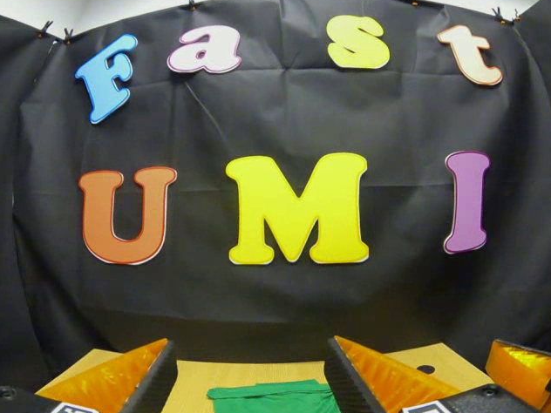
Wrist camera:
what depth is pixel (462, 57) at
Around 62cm.

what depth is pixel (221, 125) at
Around 68cm.

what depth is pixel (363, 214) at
Around 64cm.

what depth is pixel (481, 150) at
Around 61cm.

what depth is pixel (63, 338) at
Around 60cm.

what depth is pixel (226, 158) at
Around 67cm.

